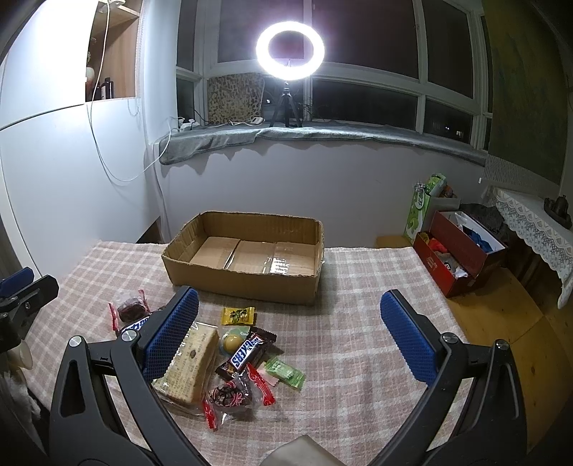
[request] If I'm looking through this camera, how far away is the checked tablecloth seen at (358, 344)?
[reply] 256 mm
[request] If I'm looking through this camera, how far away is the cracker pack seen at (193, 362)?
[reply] 196 mm
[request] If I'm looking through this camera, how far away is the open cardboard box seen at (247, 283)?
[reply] 307 mm
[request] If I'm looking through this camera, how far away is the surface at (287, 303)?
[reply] 327 mm
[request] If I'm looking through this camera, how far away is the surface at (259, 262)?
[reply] 409 mm
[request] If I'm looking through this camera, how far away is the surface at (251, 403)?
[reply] 173 mm
